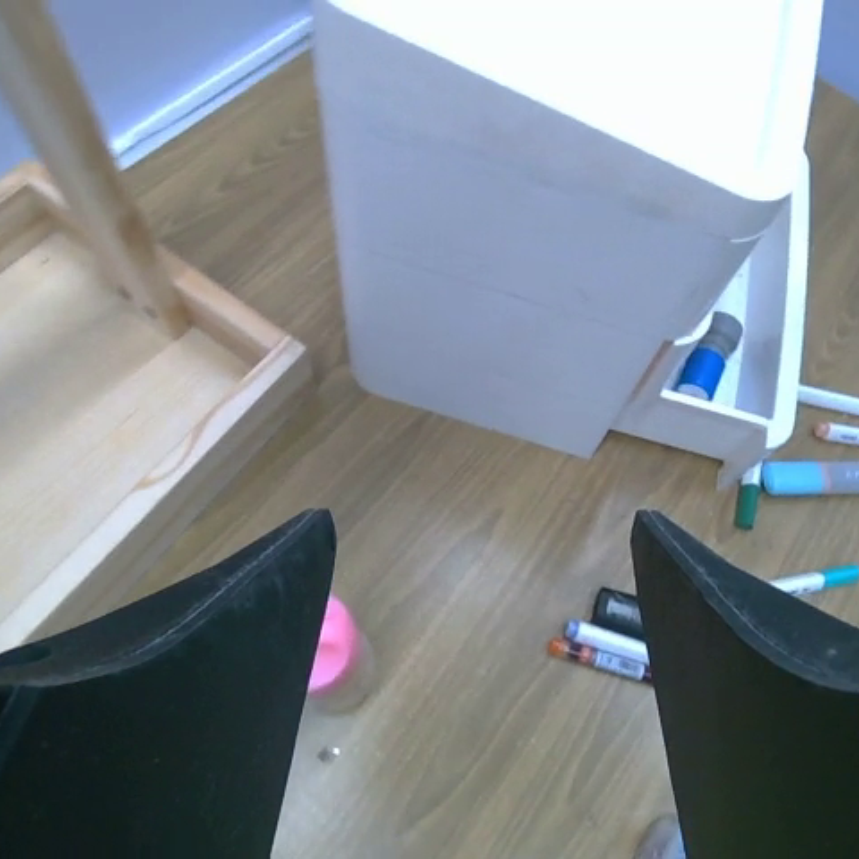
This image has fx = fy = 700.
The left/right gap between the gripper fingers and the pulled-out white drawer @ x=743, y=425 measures 0.151 m right.
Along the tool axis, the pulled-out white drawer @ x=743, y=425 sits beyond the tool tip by 0.203 m.
